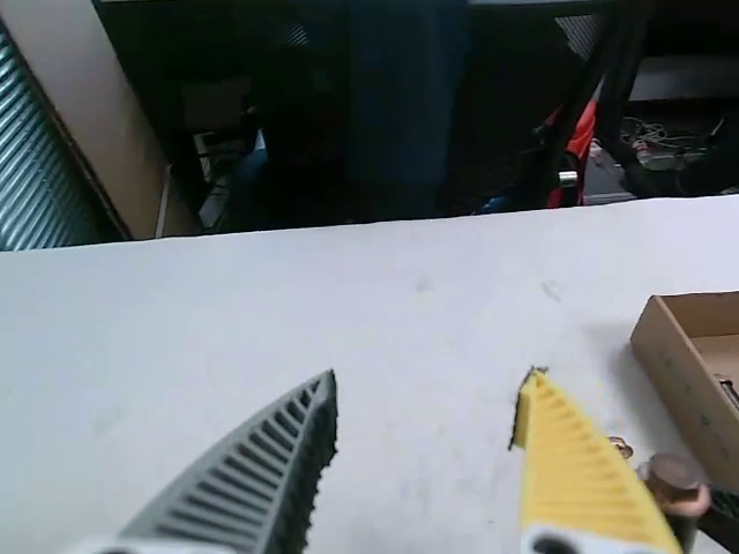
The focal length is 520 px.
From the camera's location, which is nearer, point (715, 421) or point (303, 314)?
point (715, 421)

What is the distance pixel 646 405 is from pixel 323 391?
311 millimetres

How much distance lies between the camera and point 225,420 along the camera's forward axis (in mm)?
371

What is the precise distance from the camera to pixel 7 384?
42.2cm

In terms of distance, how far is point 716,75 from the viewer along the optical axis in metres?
2.00

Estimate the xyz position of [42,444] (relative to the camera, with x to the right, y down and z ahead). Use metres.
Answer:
(-0.238, 0.120, 0.378)

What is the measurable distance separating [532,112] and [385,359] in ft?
1.70

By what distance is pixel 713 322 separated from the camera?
1.265 feet

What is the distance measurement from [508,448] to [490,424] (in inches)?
0.77

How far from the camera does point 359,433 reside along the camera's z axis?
347 millimetres

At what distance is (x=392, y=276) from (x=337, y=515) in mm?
222

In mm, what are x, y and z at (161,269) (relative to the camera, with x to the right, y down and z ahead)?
(-208, -10, 515)

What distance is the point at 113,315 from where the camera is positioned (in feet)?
1.55

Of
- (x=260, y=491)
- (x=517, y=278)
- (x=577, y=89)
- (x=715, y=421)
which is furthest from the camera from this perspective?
(x=577, y=89)

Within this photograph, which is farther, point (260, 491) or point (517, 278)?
point (517, 278)

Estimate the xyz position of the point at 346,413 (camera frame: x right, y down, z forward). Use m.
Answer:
(-0.017, 0.093, 0.359)

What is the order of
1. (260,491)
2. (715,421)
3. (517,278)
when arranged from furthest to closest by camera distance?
(517,278) > (715,421) > (260,491)

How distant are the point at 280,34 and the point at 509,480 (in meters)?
0.54

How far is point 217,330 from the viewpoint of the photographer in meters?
0.45

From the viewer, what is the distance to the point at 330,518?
1.002 ft

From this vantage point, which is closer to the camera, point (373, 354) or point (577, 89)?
point (373, 354)

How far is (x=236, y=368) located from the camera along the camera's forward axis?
409 mm

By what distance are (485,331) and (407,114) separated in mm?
323
